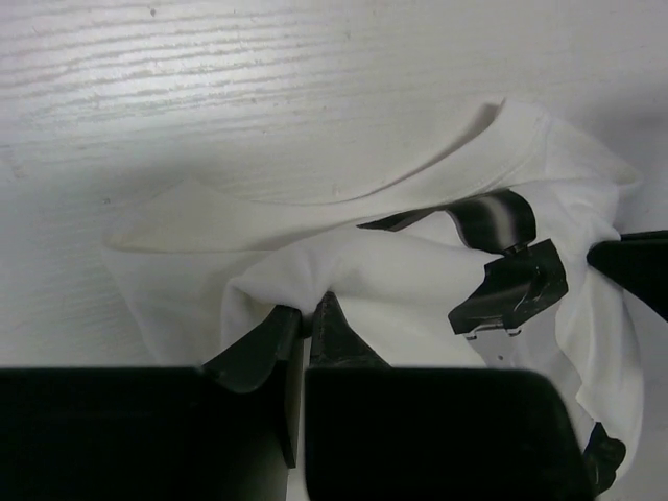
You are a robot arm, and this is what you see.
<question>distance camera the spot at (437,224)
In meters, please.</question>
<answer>approx. 0.174 m</answer>
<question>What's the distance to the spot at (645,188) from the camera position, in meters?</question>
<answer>approx. 0.254 m</answer>
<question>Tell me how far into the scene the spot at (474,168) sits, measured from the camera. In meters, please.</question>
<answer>approx. 0.193 m</answer>
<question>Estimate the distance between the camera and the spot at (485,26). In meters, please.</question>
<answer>approx. 0.184 m</answer>
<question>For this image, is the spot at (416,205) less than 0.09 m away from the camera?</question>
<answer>no</answer>
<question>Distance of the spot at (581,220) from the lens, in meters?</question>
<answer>approx. 0.193 m</answer>
